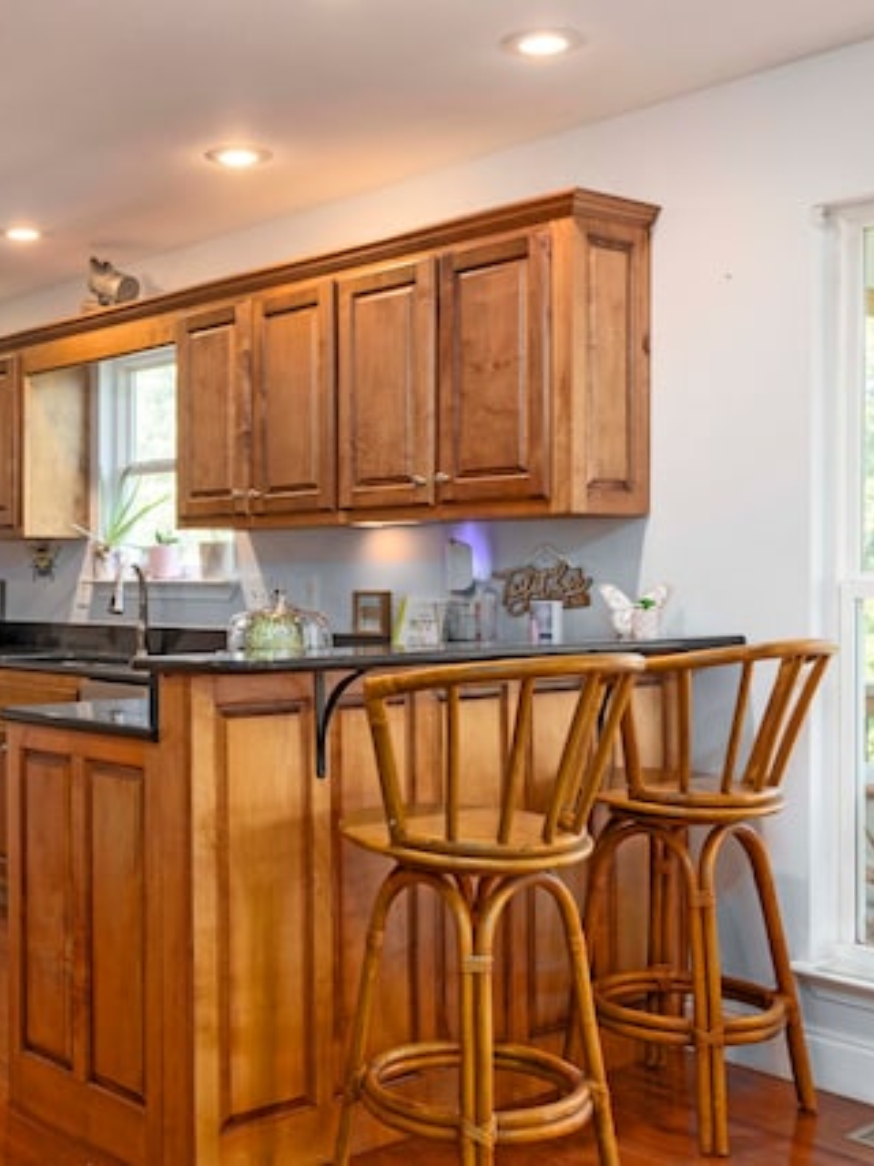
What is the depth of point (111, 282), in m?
5.391
